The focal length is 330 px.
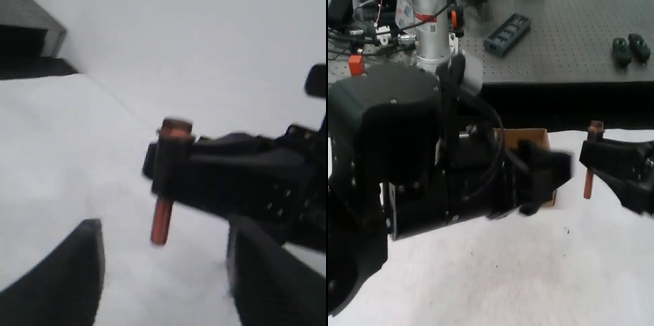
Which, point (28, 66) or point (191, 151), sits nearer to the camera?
point (191, 151)

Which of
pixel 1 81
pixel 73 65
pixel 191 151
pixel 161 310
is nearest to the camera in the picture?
pixel 191 151

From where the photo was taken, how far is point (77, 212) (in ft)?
1.53

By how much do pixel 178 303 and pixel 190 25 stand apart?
0.46 m

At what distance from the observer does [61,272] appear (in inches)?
3.23

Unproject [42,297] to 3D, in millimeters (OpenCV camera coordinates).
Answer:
(-25, 28, 72)

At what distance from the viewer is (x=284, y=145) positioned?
0.20 meters

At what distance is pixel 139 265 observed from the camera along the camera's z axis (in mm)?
462

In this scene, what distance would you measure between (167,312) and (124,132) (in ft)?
1.16

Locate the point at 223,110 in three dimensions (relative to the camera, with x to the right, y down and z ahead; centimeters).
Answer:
(11.3, -9.9, 62.8)

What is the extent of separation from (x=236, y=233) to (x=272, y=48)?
0.52 metres

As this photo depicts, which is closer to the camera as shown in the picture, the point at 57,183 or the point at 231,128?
the point at 57,183

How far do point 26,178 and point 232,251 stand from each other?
40.2cm

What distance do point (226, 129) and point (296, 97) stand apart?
136 mm

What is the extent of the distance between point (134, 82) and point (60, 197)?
32.8 centimetres

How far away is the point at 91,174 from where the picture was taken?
533mm

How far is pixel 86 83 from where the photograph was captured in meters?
0.73

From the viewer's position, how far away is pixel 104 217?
486 mm

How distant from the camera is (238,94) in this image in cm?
60.3

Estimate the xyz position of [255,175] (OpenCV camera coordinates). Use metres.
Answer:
(0.054, 0.007, 0.196)

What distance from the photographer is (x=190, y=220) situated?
59.4 cm

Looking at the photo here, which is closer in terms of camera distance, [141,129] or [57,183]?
[57,183]

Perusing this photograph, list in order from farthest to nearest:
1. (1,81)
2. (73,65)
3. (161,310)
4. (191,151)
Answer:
(73,65) → (1,81) → (161,310) → (191,151)
